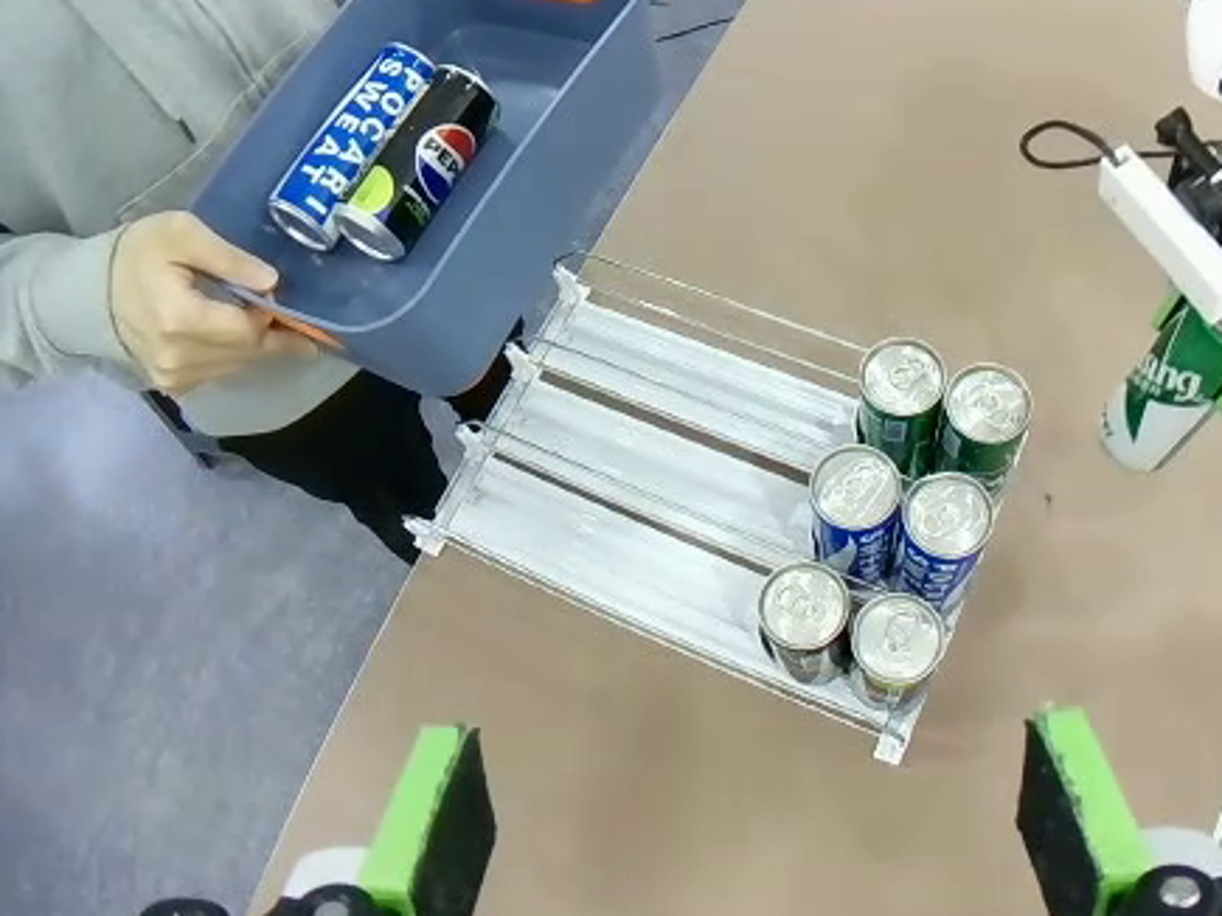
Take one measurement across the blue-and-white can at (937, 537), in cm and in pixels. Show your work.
Real span ≈ 4.5 cm
Edges: (904, 522), (978, 555)
Span in pixels = √((978 − 904)² + (555 − 522)²) = 81 px
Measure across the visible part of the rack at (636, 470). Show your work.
Real span ≈ 26.0 cm
Edges: (656, 639), (799, 327)
Span in pixels = √((799 − 656)² + (639 − 327)²) = 343 px
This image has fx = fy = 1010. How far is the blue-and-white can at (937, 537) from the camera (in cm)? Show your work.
Depth = focal length × real span / span in pixels = 1010 × 4.5 / 81 = 56.1 cm
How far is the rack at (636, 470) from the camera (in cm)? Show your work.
Depth = focal length × real span / span in pixels = 1010 × 26.0 / 343 = 76.6 cm
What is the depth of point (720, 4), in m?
2.203
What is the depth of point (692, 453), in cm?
73.2
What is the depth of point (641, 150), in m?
2.046
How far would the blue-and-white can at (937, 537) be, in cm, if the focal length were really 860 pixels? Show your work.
Depth = focal length × real span / span in pixels = 860 × 4.5 / 81 = 47.8 cm
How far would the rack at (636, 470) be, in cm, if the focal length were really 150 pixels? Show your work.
Depth = focal length × real span / span in pixels = 150 × 26.0 / 343 = 11.4 cm
